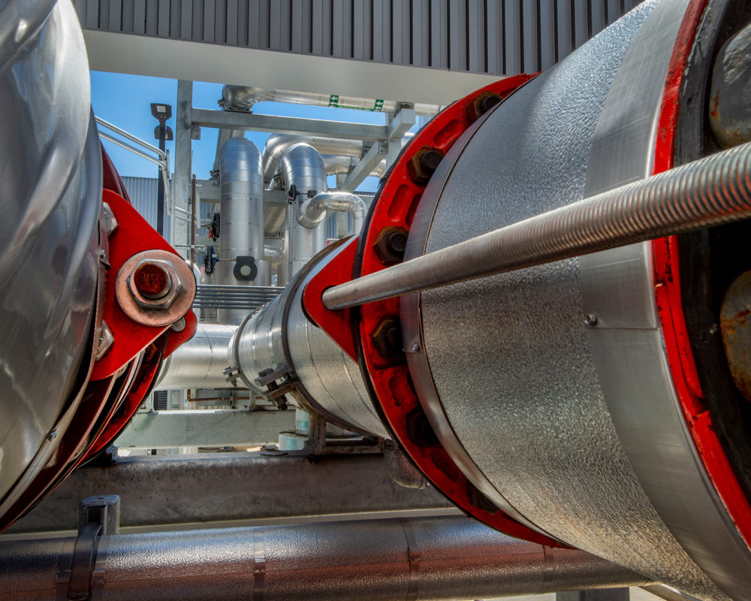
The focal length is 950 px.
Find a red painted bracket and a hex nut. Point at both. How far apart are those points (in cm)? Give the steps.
Red painted bracket: pixel (113, 314), depth ≈ 105.6 cm
Hex nut: pixel (167, 295), depth ≈ 108.5 cm
Gap in the image plane ≈ 5.7 cm
Depth gap = 108.5 − 105.6 = 2.9 cm
Straight-line distance = √(gap in the image plane² + depth gap²) = √(5.7² + 2.9²) = 6.4 cm
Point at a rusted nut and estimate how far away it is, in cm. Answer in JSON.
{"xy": [155, 288], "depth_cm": 106.9}
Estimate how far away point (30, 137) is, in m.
0.799
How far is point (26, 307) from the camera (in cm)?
81.7
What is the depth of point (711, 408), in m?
0.743
